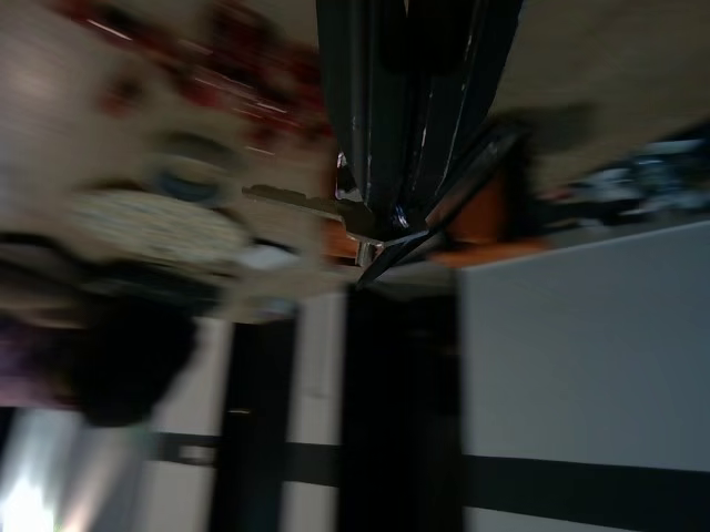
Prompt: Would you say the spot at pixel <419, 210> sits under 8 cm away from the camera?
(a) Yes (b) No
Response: b

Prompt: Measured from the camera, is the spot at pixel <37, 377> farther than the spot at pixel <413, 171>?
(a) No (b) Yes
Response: b

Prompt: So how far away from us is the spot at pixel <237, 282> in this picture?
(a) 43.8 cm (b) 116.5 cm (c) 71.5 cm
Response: c

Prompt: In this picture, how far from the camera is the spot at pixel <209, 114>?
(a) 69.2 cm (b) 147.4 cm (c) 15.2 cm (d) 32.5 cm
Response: d

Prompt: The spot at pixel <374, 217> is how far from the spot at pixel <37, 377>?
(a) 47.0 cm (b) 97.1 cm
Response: b

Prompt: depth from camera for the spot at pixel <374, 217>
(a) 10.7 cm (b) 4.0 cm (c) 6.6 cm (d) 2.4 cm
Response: a

